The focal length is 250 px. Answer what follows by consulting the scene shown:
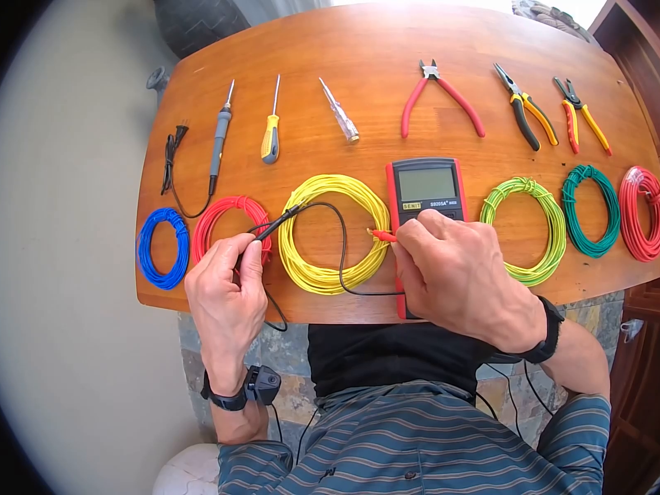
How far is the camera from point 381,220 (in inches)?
11.21

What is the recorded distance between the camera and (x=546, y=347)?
0.495ft

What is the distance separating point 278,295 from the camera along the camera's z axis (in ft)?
1.062

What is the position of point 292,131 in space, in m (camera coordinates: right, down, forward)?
(-0.056, -0.164, 0.333)

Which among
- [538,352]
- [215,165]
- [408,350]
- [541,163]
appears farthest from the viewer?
[408,350]

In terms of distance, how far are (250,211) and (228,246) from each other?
0.104 metres

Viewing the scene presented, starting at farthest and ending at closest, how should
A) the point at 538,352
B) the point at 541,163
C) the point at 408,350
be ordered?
the point at 408,350, the point at 541,163, the point at 538,352

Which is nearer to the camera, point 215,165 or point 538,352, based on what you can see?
point 538,352

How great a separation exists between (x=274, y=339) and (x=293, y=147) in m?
0.974

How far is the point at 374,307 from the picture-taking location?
11.94 inches

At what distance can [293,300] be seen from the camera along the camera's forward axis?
12.57 inches

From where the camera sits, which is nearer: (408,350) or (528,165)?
(528,165)

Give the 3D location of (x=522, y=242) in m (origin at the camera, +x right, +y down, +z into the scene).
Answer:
(0.243, -0.007, 0.254)

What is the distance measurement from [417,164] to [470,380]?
413mm

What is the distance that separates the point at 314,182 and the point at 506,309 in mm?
251

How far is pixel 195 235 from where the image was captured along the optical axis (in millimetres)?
344

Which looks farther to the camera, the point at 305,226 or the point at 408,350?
the point at 408,350

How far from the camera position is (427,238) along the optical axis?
0.591 ft

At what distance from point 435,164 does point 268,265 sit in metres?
0.242

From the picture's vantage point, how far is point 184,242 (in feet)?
1.162

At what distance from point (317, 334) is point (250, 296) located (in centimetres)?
31.1

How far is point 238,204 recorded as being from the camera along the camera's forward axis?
1.075 feet

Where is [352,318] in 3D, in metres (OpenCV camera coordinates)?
(0.028, 0.089, 0.307)
